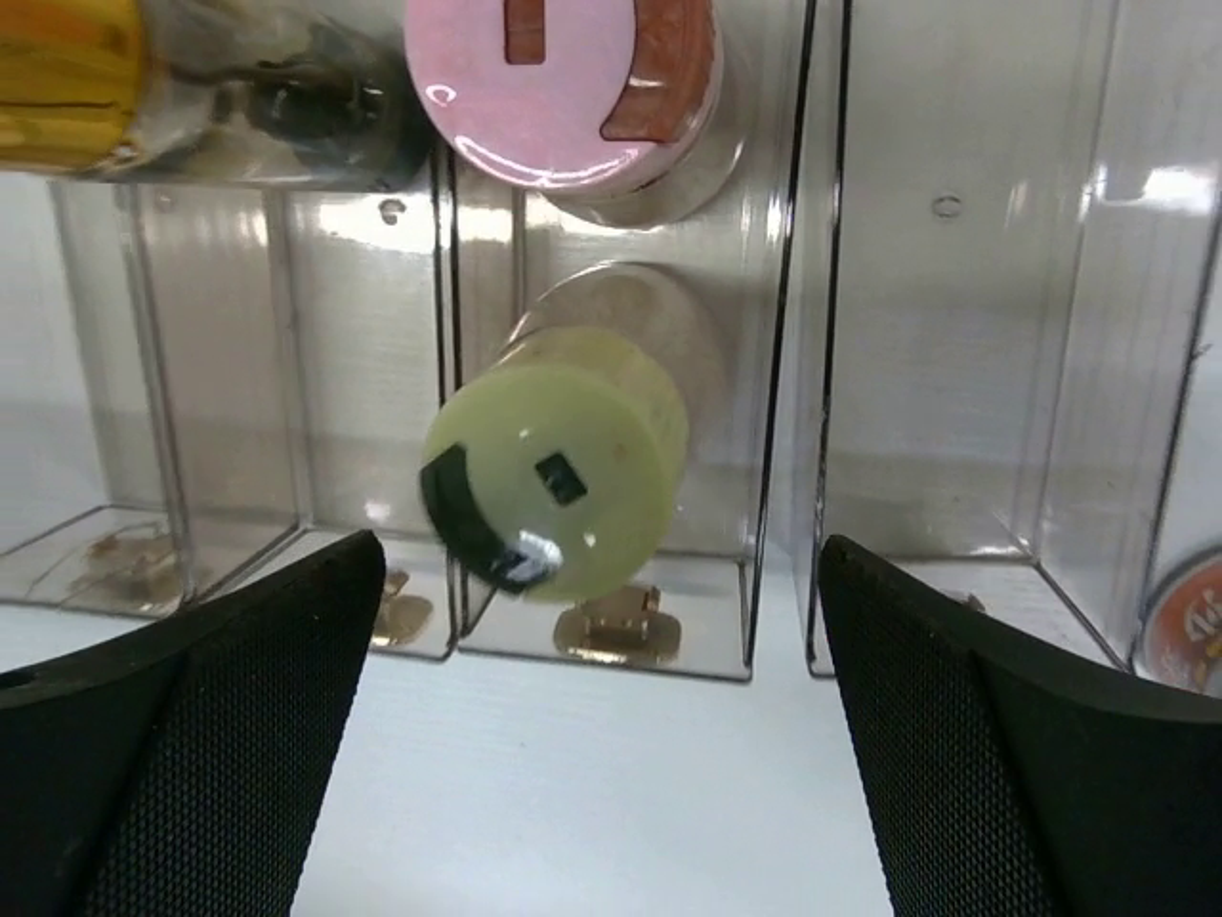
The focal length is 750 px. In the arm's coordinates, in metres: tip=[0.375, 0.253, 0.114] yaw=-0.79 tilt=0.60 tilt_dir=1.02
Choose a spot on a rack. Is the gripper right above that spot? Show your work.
Rack: at (955, 383)
Spot straight below the gripper: (598, 549)
Error right in the image ≈ 0.089 m
Error up in the image ≈ 0.017 m
Image right, in the arm's axes = (cos(yaw), sin(yaw)) = (cos(-0.79), sin(-0.79)) = (0.704, -0.710)
Image up, in the arm's axes = (-sin(yaw), cos(yaw)) = (0.710, 0.704)
Move = error right · image right + error up · image up = 0.089 · (0.704, -0.710) + 0.017 · (0.710, 0.704) = (0.075, -0.051) m
New position = tip + move = (0.375, 0.253) + (0.075, -0.051) = (0.450, 0.202) m
Distance to move = √(0.075² + (-0.051)²) = 0.091 m
Lined up (within 0.02 m)? 0.091 ≥ 0.02, so no
